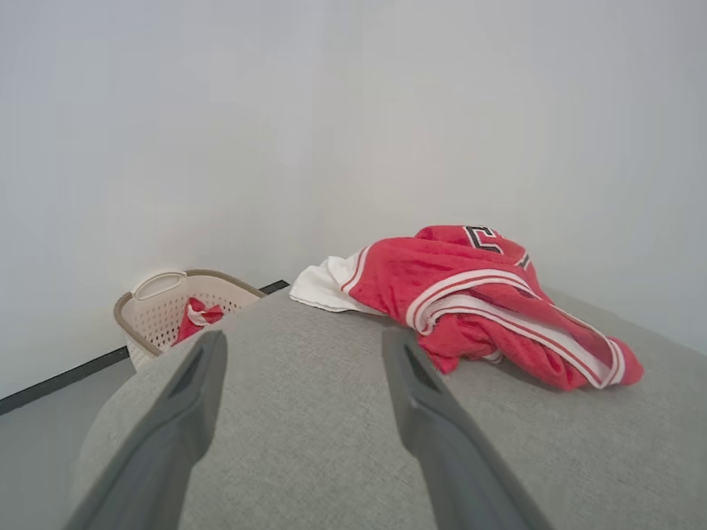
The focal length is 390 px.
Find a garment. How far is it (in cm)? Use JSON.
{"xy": [448, 280], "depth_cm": 31.2}
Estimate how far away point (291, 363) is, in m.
0.31
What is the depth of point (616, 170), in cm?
54.2
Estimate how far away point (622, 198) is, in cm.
55.0
